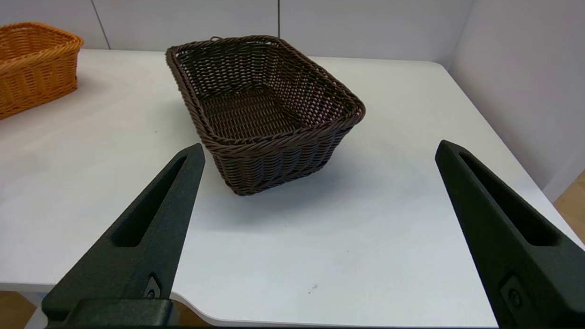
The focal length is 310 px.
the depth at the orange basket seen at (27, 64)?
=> 20.3 inches
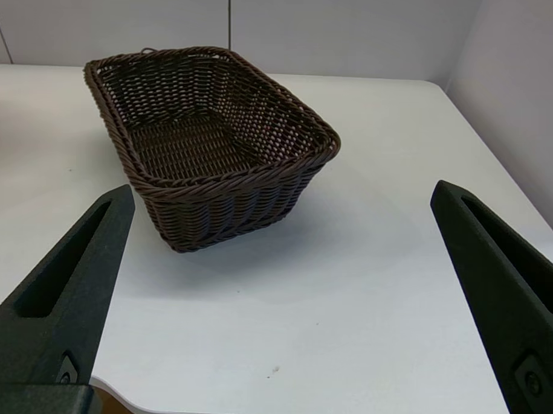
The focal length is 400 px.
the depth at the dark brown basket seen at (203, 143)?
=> 23.4 inches
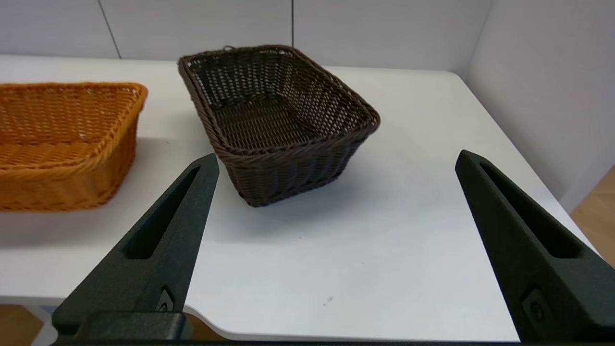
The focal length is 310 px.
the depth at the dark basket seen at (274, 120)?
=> 23.7 inches
